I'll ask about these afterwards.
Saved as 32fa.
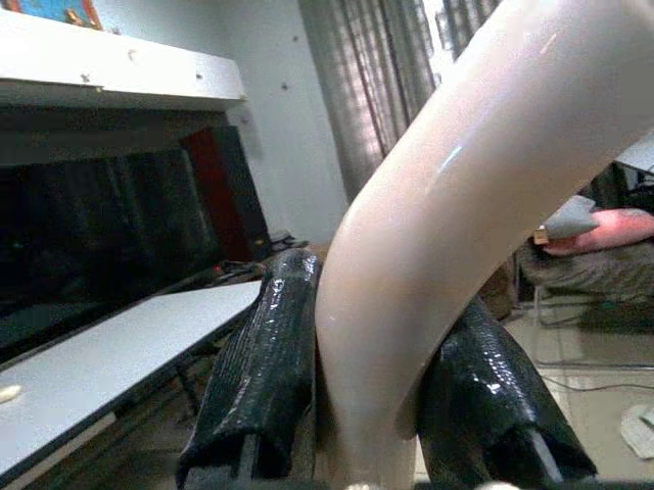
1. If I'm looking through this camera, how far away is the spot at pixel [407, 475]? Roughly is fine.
8 centimeters
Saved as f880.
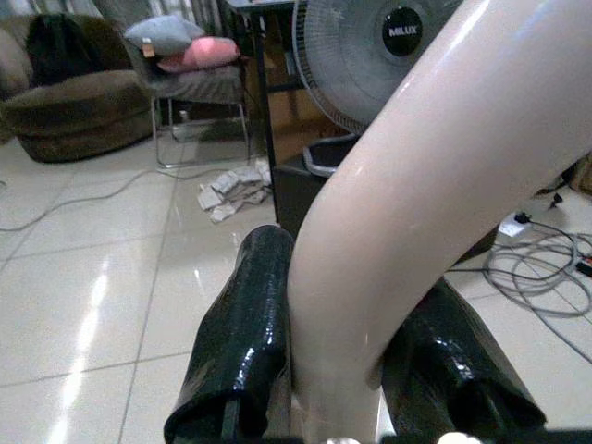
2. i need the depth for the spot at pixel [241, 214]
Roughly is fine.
134 centimeters
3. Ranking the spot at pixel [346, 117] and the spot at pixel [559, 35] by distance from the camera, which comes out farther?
The spot at pixel [346, 117]
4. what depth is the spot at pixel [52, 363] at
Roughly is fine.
88 centimeters
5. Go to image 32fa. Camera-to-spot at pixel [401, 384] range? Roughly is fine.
6 centimeters
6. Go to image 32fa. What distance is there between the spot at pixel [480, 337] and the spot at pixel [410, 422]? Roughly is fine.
2 centimeters
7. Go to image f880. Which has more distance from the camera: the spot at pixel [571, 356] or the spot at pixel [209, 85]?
The spot at pixel [209, 85]
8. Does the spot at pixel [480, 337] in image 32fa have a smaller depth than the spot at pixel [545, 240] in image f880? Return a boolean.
True
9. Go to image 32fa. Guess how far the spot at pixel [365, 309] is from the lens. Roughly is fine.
6 centimeters
